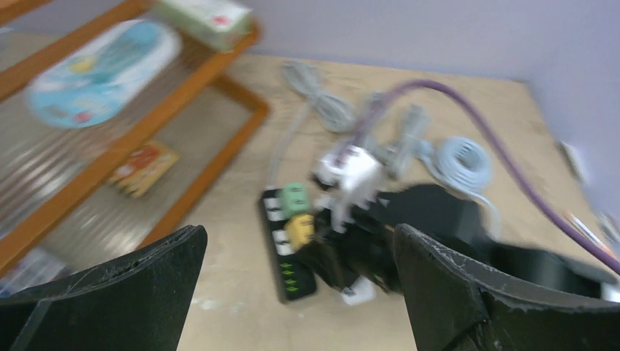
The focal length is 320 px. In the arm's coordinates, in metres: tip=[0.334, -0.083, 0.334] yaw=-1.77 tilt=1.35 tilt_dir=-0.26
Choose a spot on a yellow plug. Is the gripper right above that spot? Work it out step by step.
Yellow plug: at (300, 226)
Where the gripper would land: (240, 310)
Gap right in the image ≈ 0.057 m
Gap up in the image ≈ 0.094 m
Image right, in the arm's axes = (cos(yaw), sin(yaw)) = (cos(-1.77), sin(-1.77)) = (-0.198, -0.980)
Image up, in the arm's axes = (-sin(yaw), cos(yaw)) = (0.980, -0.198)
Move = gap right × image right + gap up × image up = 0.057 × (-0.198, -0.980) + 0.094 × (0.980, -0.198) = (0.081, -0.074) m
Goal = tip + move = (0.334, -0.083) + (0.081, -0.074) = (0.415, -0.157) m
Distance to move = √(0.081² + (-0.074)²) = 0.110 m
Lined up (within 0.02 m)? 0.110 ≥ 0.02, so no
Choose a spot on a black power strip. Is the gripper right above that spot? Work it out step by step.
Black power strip: at (295, 283)
Where the gripper would land: (240, 310)
Gap right in the image ≈ 0.067 m
Gap up in the image ≈ 0.034 m
Image right, in the arm's axes = (cos(yaw), sin(yaw)) = (cos(-1.77), sin(-1.77)) = (-0.198, -0.980)
Image up, in the arm's axes = (-sin(yaw), cos(yaw)) = (0.980, -0.198)
Move = gap right × image right + gap up × image up = 0.067 × (-0.198, -0.980) + 0.034 × (0.980, -0.198) = (0.020, -0.072) m
Goal = tip + move = (0.334, -0.083) + (0.020, -0.072) = (0.354, -0.155) m
Distance to move = √(0.020² + (-0.072)²) = 0.075 m
Lined up (within 0.02 m)? 0.075 ≥ 0.02, so no
